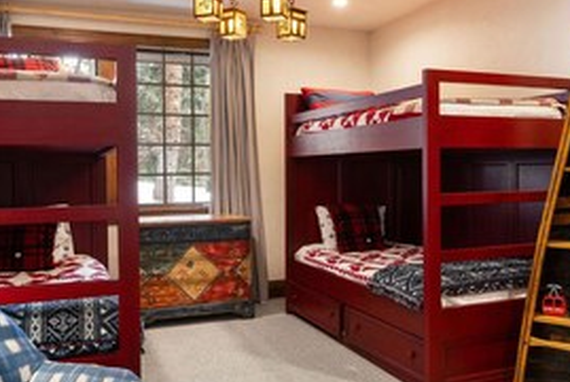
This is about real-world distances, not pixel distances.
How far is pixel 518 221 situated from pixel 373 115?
128cm

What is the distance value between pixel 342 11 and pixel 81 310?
11.1ft

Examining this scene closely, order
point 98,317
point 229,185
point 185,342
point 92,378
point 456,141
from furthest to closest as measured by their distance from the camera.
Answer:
1. point 229,185
2. point 185,342
3. point 456,141
4. point 98,317
5. point 92,378

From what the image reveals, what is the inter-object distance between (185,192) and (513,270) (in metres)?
2.93

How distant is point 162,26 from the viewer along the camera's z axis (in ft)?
15.7

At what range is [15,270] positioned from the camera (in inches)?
129

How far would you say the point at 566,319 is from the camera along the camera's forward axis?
2.76 m

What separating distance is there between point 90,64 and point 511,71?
328 centimetres

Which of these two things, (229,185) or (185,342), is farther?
(229,185)

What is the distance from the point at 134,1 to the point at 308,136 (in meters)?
1.73

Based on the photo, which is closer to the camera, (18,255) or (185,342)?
(18,255)

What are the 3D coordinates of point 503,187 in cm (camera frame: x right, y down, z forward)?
(150, -3, 390)

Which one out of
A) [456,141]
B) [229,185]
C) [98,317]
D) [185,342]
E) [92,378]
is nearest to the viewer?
[92,378]

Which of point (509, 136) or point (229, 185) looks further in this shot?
point (229, 185)

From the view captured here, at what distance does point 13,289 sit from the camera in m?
2.25

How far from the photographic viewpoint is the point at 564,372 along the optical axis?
2.92 metres

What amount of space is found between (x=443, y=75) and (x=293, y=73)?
2.52m

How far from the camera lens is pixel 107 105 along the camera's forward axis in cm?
230

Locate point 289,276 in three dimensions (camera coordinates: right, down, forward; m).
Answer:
(0.04, 0.68, 4.60)

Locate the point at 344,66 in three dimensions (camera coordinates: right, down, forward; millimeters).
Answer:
(570, -1182, 5390)

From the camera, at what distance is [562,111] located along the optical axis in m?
3.17

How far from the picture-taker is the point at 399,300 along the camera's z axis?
10.0 ft

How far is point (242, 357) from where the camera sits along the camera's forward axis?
3.56m
